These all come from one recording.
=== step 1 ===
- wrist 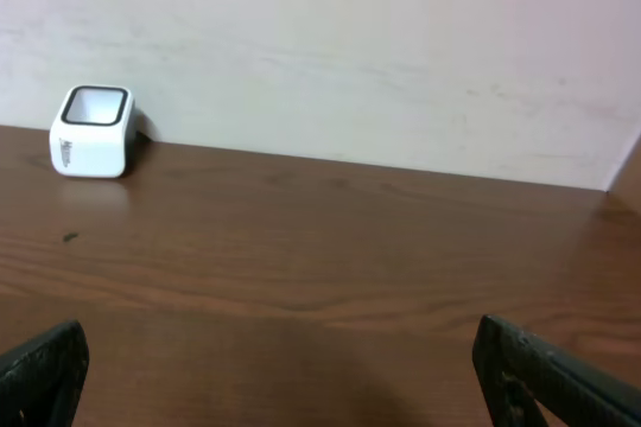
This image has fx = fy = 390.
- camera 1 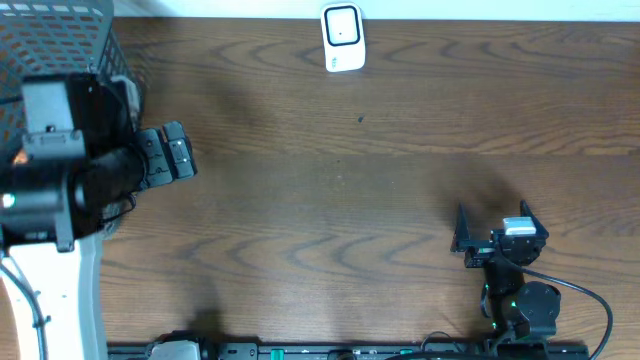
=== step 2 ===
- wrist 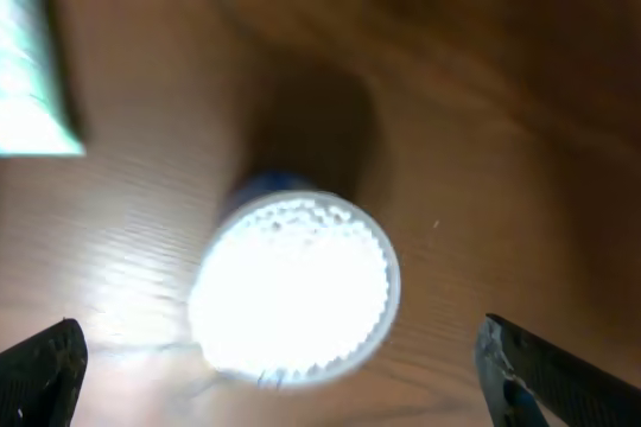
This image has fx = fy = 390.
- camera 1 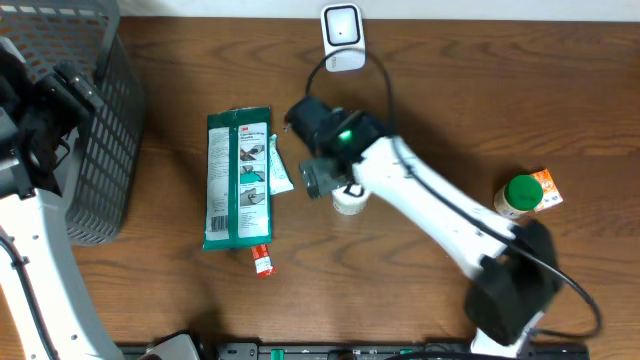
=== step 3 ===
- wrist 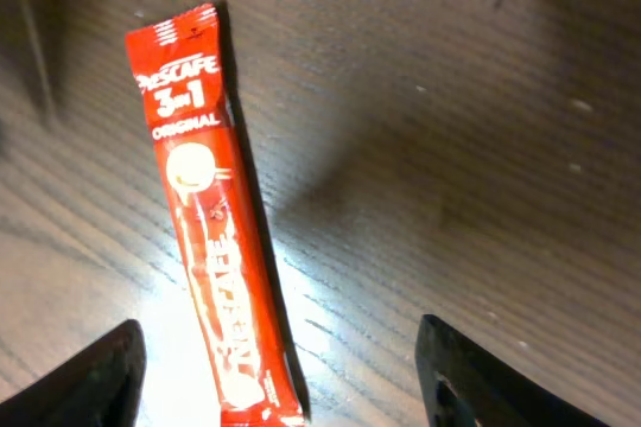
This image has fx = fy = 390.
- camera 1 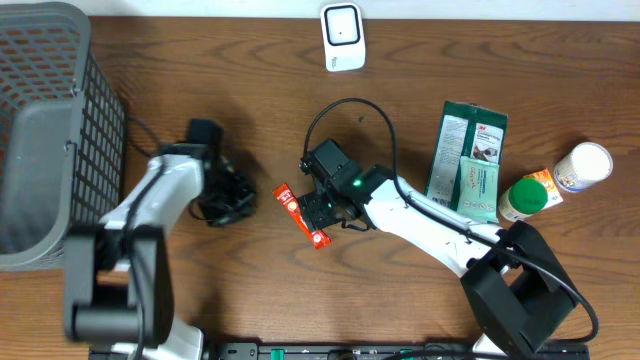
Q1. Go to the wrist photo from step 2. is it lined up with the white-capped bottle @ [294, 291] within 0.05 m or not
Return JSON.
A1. {"answer": true}

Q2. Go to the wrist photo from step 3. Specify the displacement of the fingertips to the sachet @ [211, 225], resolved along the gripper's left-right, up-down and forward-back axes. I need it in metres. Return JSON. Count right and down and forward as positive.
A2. {"right_m": -0.021, "down_m": -0.012, "forward_m": 0.045}

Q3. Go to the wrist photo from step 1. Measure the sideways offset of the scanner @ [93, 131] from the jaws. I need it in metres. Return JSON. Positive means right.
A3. {"right_m": -0.219}

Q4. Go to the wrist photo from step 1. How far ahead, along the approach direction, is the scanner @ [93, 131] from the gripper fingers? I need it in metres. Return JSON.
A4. {"answer_m": 0.386}

